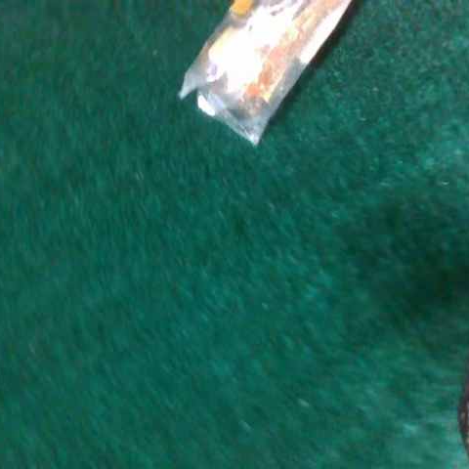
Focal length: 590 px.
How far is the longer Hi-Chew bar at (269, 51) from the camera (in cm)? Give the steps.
Actual size ≈ 4.6 cm
Edges: (223, 20), (301, 72)
Apparent size = sqrt((301 - 223)^2 + (72 - 20)^2) = 94 px
Depth = focal length * actual size / apparent size = 590 * 4.6 / 94 = 28.9 cm
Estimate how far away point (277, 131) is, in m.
0.31
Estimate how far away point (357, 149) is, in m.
0.30
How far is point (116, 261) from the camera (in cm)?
33.5
